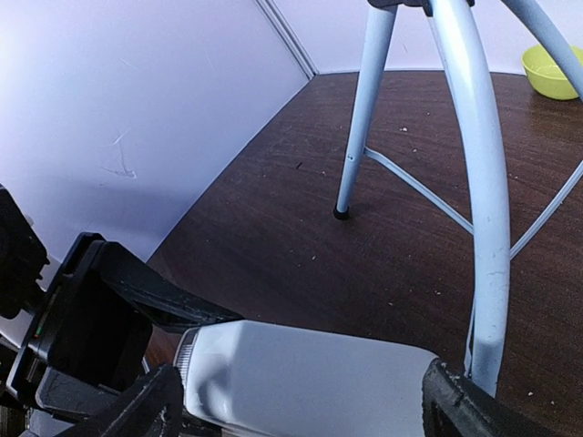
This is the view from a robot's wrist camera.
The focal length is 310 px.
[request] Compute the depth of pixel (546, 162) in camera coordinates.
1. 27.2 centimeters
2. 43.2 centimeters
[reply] 1.
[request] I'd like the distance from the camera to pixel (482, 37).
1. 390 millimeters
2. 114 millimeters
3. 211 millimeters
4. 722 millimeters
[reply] 1.
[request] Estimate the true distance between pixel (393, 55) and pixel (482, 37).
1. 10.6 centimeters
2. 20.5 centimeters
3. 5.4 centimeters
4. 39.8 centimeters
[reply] 2.
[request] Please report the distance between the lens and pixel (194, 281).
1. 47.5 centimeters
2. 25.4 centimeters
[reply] 1.
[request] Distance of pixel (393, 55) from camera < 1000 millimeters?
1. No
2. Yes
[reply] 2.
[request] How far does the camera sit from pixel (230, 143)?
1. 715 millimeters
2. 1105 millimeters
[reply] 1.
